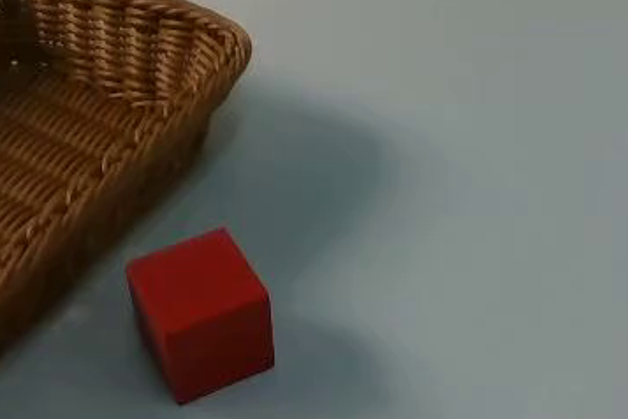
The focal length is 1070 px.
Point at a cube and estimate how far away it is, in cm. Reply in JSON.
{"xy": [201, 312], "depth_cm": 45.5}
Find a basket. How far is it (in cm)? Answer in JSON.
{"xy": [122, 13], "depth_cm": 59.9}
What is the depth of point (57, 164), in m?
0.594
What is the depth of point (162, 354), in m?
0.466
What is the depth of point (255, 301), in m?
0.461
